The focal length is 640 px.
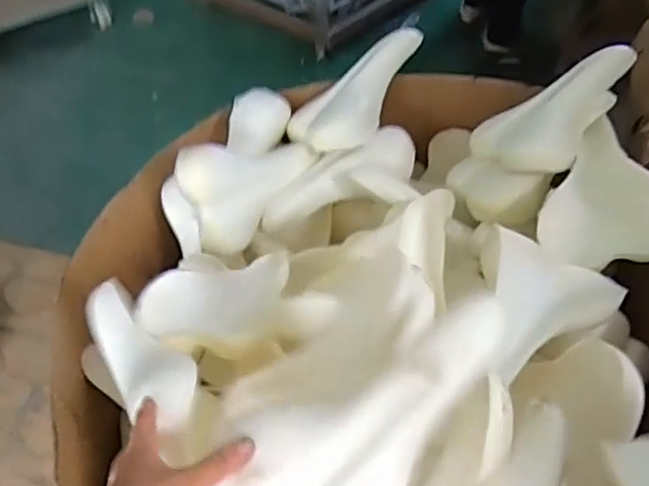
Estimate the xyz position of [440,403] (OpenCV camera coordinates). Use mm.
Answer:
(82, 114, 455)

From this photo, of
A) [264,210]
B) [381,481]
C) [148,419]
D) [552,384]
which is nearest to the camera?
[381,481]

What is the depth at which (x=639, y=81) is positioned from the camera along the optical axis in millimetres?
968

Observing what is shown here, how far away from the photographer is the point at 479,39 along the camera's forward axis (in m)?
2.20

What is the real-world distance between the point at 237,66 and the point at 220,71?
0.06 meters

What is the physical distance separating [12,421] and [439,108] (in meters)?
1.09

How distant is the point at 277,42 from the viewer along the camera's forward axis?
2.40 m

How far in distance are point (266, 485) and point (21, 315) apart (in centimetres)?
138.4

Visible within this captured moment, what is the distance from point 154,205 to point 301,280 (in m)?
0.25

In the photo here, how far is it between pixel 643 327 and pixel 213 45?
1.97 m

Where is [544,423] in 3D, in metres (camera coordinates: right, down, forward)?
(0.204, 0.168, 0.591)

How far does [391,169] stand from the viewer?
96.6 centimetres

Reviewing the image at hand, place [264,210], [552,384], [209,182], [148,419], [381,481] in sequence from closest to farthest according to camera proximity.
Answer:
[381,481]
[148,419]
[552,384]
[209,182]
[264,210]

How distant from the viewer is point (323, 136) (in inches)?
38.45

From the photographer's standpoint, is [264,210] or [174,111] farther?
[174,111]

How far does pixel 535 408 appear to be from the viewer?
2.005 ft

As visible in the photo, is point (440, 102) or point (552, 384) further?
point (440, 102)

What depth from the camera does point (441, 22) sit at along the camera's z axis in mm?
2255

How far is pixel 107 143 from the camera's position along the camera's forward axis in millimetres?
2089

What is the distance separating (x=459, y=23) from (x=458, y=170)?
1.47 m

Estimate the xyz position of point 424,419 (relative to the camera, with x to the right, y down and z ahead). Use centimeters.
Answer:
(7.2, 12.7, 45.9)

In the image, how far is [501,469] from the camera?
1.840 ft

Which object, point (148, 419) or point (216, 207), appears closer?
point (148, 419)
